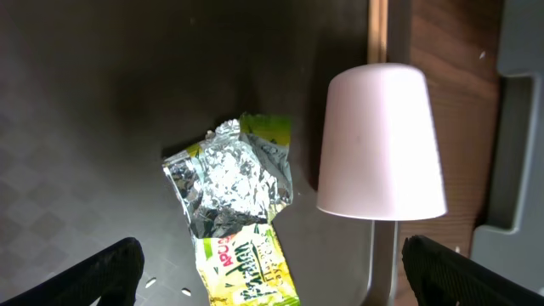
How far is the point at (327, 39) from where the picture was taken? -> 195 mm
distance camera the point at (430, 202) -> 147 mm
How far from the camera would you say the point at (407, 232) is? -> 250 mm
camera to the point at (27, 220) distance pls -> 139 mm
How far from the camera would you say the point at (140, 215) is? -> 160 mm
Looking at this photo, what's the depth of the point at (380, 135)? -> 148 mm
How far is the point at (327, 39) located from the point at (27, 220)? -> 208 mm
